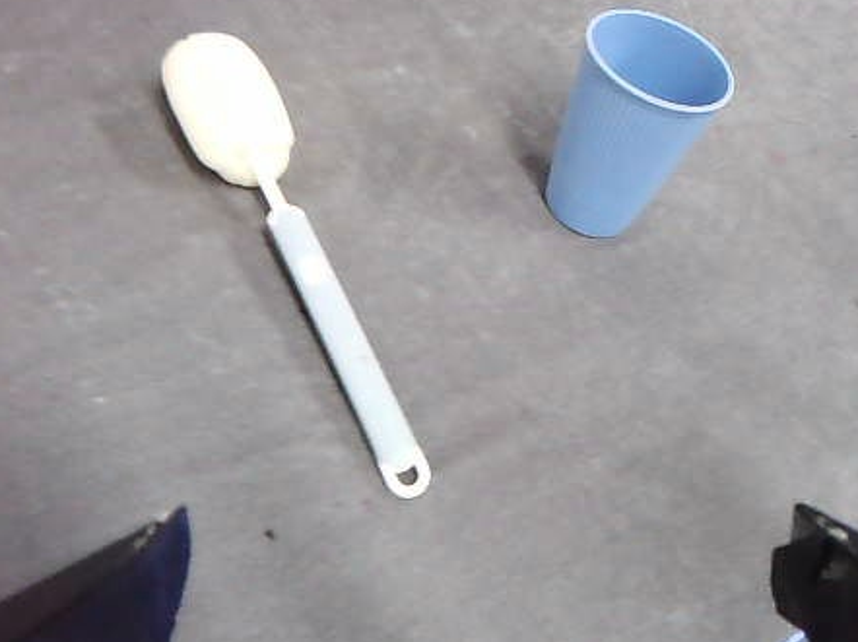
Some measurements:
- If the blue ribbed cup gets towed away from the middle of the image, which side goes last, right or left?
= left
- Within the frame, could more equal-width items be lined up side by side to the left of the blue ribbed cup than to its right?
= yes
